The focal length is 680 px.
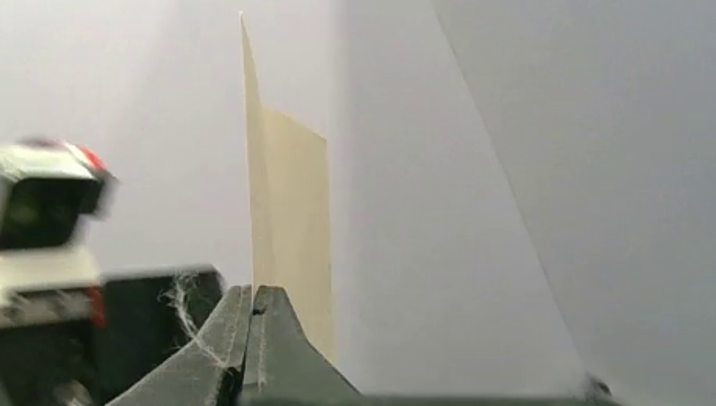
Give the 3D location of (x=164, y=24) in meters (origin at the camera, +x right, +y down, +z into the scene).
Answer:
(-0.217, -0.201, 0.746)

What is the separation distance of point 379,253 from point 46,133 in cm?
42.0

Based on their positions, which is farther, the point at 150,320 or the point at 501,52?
the point at 501,52

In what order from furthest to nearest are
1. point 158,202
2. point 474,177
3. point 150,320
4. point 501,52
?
1. point 474,177
2. point 501,52
3. point 158,202
4. point 150,320

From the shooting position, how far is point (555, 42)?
2.513 feet

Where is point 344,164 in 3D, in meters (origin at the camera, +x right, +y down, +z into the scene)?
(-0.018, -0.047, 0.840)

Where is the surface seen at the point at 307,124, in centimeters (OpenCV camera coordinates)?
(-6.3, -9.5, 81.8)

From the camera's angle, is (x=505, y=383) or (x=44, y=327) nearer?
(x=44, y=327)

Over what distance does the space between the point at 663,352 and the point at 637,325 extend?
42 mm

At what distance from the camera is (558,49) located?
76.3 centimetres

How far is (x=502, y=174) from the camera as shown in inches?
37.03

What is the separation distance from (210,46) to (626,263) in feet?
1.80

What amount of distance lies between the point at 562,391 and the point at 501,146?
1.211 feet

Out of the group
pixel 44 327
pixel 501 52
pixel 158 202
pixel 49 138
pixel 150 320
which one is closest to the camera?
pixel 44 327

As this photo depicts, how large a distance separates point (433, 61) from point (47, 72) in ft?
1.54

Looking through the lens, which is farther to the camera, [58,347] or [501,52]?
[501,52]

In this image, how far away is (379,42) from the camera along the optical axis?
854 mm

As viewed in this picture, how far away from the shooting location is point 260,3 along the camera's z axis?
79.0 centimetres

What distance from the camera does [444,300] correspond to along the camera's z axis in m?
0.91

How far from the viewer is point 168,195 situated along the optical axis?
752 mm

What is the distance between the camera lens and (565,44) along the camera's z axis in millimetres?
755

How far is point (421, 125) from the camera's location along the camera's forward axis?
2.898 ft

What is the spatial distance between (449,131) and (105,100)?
1.421ft
